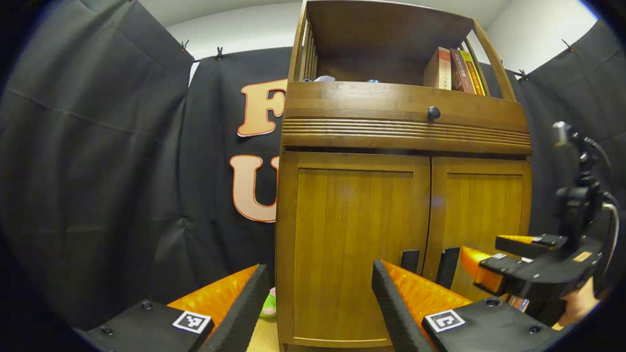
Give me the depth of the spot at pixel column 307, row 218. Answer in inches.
approx. 16 in

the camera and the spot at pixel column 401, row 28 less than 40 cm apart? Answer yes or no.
no

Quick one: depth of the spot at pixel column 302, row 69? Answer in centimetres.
approx. 56 cm

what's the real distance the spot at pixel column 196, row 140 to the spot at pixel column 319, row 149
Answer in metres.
approx. 0.82 m

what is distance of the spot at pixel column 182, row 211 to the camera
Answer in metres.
approx. 0.90 m

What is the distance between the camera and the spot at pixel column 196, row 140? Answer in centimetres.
approx. 97 cm

